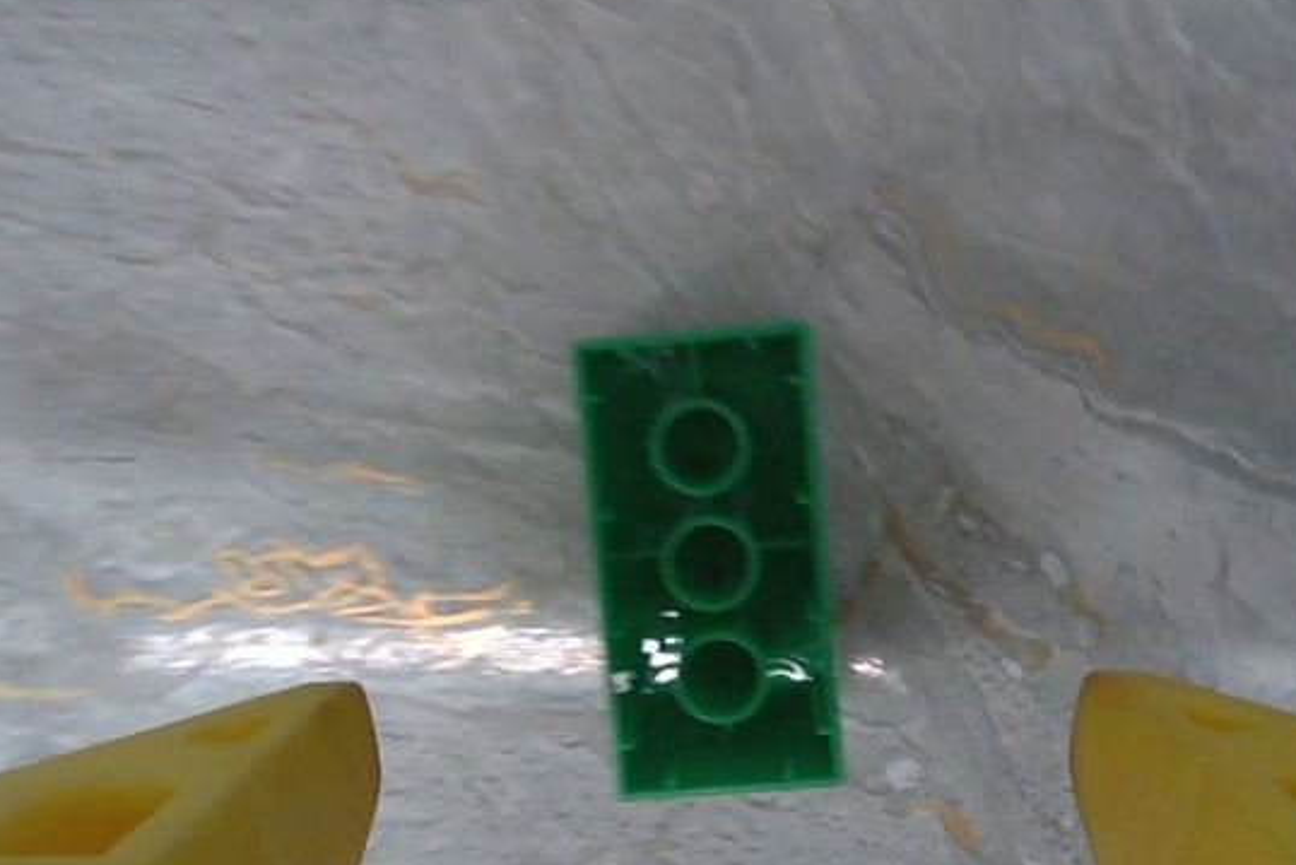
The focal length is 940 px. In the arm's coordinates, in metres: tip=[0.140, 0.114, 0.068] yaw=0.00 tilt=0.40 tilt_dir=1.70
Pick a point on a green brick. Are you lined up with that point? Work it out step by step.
Green brick: at (699, 418)
Going straight down, the gripper lands at: (739, 618)
Error right in the image ≈ -0.005 m
Error up in the image ≈ 0.028 m
Image right, in the arm's axes = (cos(yaw), sin(yaw)) = (cos(0.00), sin(0.00)) = (1.000, 0.000)
Image up, in the arm's axes = (-sin(yaw), cos(yaw)) = (0.000, 1.000)
Move = error right × image right + error up × image up = -0.005 × (1.000, 0.000) + 0.028 × (0.000, 1.000) = (-0.005, 0.028) m
New position = tip + move = (0.140, 0.114) + (-0.005, 0.028) = (0.135, 0.142) m
Length of the move = √((-0.005)² + 0.028²) = 0.028 m
Lined up (within 0.02 m)? 0.028 ≥ 0.02, so no
